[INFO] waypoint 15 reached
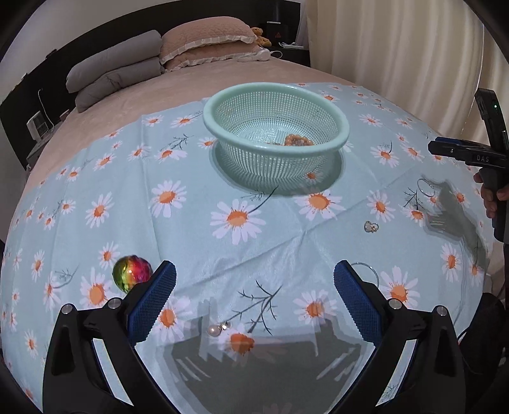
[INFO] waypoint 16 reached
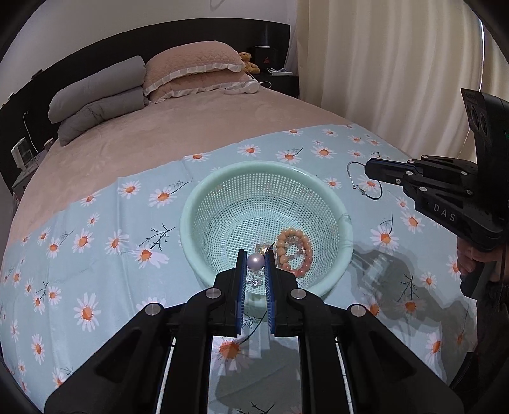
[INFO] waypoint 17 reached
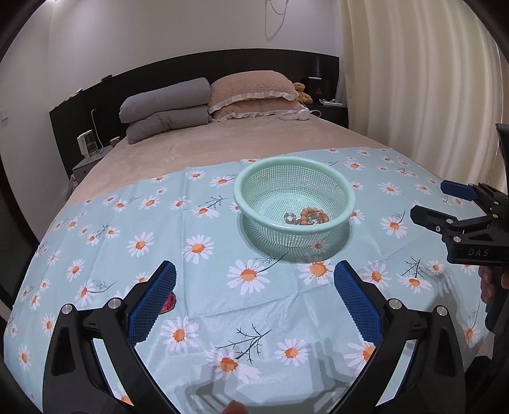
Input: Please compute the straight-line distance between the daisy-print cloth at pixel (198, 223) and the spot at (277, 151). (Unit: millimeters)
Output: 417 millimeters
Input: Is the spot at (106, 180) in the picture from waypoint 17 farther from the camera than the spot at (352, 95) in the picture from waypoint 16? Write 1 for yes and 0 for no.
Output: 0
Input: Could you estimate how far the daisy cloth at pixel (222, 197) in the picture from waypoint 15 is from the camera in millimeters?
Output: 242 millimeters
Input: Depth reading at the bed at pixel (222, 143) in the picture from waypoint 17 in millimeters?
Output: 796 millimeters
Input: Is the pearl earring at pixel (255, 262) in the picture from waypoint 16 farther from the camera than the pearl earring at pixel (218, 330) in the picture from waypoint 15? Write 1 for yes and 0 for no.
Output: 0
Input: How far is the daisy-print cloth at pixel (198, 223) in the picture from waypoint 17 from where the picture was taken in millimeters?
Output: 366 millimeters
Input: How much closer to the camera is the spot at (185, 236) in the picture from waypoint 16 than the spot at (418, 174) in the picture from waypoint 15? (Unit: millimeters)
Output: 82 millimeters
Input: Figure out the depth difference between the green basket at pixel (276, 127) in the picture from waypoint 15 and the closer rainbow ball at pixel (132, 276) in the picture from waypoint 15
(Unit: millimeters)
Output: 186 millimeters
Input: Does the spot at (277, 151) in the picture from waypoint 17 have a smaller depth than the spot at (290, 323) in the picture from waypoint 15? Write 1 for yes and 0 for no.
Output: 0
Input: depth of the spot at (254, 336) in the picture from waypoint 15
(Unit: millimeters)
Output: 149 millimeters
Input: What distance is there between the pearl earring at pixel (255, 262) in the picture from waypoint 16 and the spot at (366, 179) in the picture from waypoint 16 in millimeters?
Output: 400 millimeters
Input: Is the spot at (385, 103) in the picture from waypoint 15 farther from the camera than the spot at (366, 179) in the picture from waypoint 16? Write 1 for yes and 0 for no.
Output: 1
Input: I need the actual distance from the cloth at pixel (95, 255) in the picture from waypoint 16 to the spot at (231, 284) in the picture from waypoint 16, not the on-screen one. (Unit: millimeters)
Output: 316 millimeters
